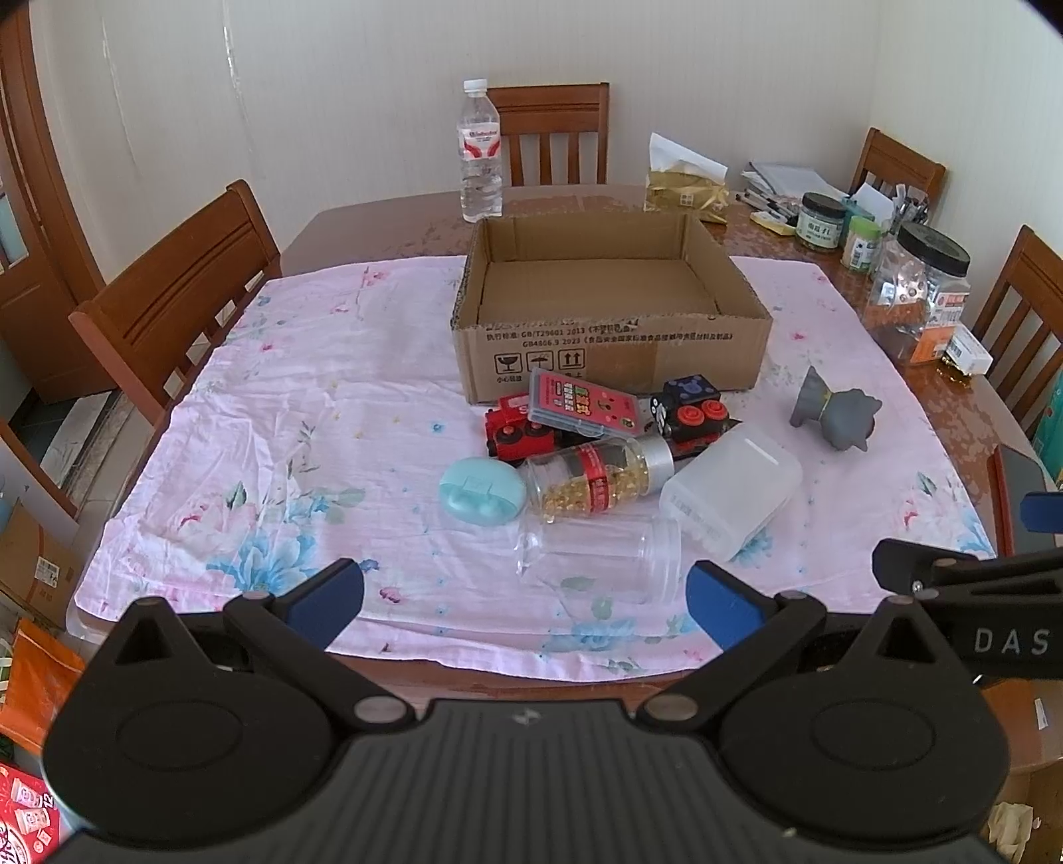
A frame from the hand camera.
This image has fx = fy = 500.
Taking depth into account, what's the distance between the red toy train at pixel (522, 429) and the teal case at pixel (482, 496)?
~0.060 meters

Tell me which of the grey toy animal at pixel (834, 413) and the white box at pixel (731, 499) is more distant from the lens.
the grey toy animal

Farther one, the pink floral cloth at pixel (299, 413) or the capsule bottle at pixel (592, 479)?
the pink floral cloth

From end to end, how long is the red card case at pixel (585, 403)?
~0.090 meters

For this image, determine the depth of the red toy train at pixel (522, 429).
~0.353 meters

